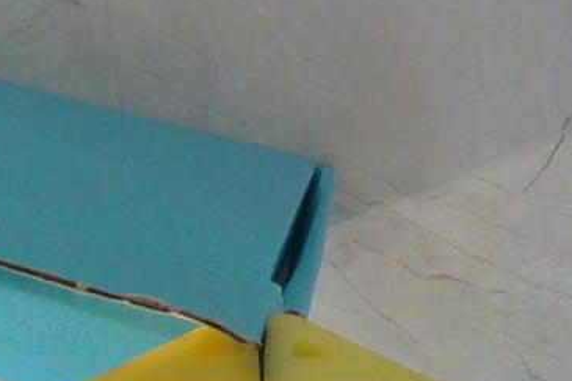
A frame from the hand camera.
The box at (x=13, y=234) — how far ahead of the fingertips along the approach axis?
Answer: 2.7cm
Measure the sideways offset of the box at (x=13, y=234) from the jaws.
Answer: left by 4.7cm
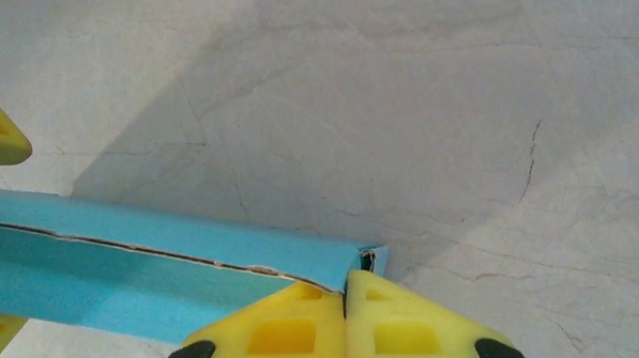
The box at (x=110, y=267) — how far ahead of the fingertips along the approach axis?
Answer: 1.1cm
Measure the sideways offset of the box at (x=110, y=267) from the jaws.
Answer: left by 5.8cm
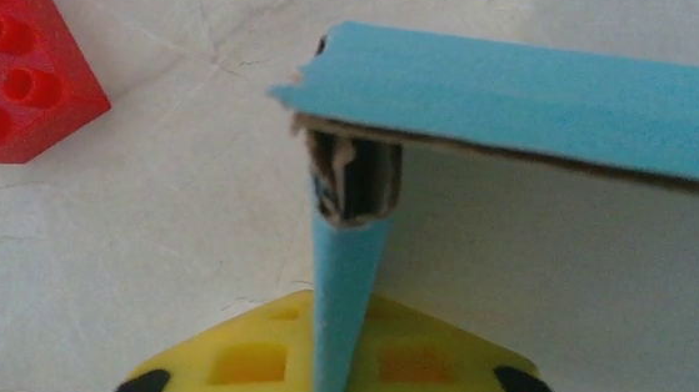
The red block at (x=15, y=84) — how far ahead of the fingertips along the approach axis?
Answer: 4.4cm
Measure the sideways offset of the red block at (x=15, y=84) from the jaws.
Answer: left by 7.6cm
